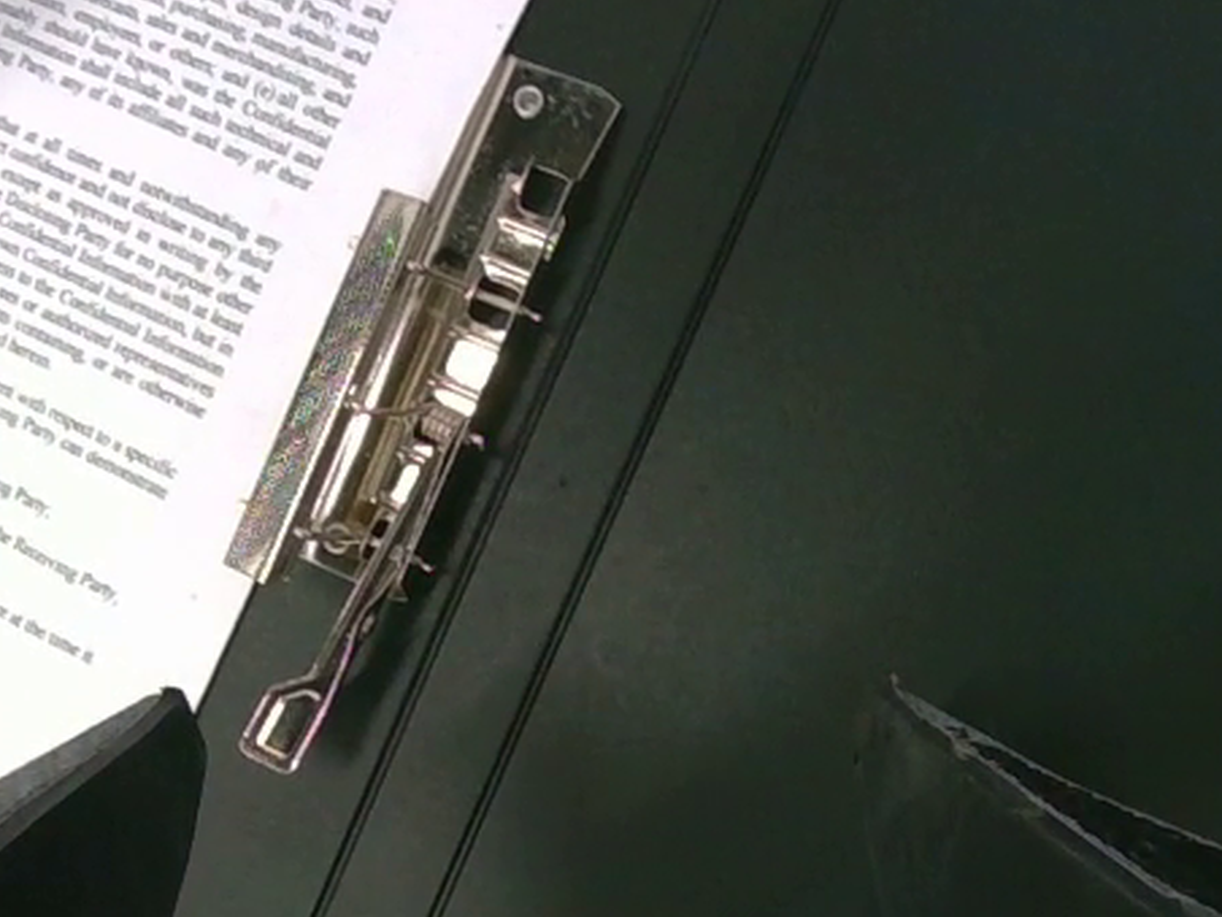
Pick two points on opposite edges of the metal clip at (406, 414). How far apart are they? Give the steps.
Actual size ≈ 3.2 cm
Opposite edges: (308, 369), (468, 443)
Size in pixels = √((468 - 308)² + (443 - 369)²) = 176 px
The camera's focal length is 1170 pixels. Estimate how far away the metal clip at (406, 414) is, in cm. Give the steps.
Depth = focal length × actual size / size in pixels = 1170 × 3.2 / 176 = 21.3 cm
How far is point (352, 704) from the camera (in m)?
0.216
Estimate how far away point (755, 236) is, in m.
0.206
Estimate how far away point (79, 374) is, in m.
0.226
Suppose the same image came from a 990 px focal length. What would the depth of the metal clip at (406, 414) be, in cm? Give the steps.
Depth = focal length × actual size / size in pixels = 990 × 3.2 / 176 = 18.0 cm
